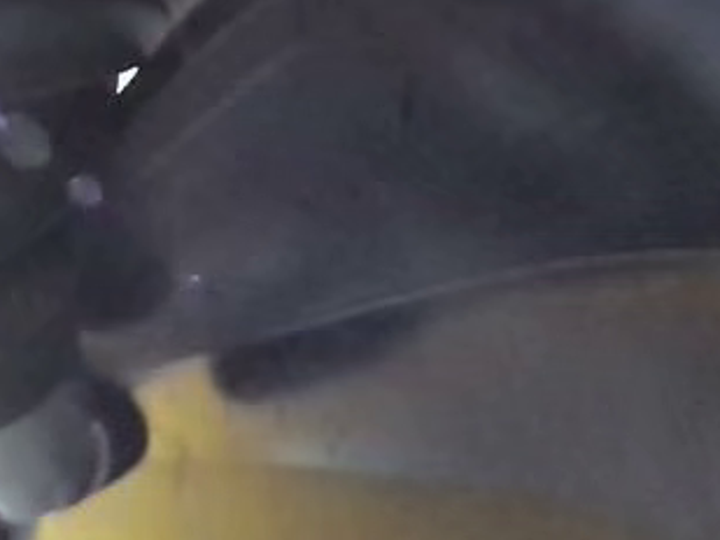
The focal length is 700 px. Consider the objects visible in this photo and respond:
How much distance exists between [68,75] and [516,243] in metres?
0.041

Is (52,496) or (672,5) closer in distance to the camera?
(672,5)

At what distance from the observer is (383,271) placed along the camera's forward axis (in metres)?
0.067

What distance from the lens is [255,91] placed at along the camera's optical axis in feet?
0.217

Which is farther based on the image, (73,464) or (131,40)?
(73,464)

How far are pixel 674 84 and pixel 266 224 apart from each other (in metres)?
0.034

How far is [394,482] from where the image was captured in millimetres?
65

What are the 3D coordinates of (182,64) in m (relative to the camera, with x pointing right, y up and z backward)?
(-0.017, 0.019, -0.066)

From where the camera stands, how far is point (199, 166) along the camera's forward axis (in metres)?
0.068

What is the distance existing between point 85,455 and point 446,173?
56 millimetres

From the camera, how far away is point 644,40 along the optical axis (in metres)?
0.060

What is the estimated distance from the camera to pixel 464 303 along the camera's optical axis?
0.217 ft

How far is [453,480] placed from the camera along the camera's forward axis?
6.3 cm

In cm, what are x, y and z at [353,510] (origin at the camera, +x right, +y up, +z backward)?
(-0.1, -2.3, -6.6)

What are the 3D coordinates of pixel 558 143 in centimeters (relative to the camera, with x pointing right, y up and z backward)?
(1.6, 1.0, -6.3)

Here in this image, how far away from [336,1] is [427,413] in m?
0.037

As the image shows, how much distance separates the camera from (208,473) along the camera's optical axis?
0.251 ft

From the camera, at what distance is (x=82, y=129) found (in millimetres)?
77
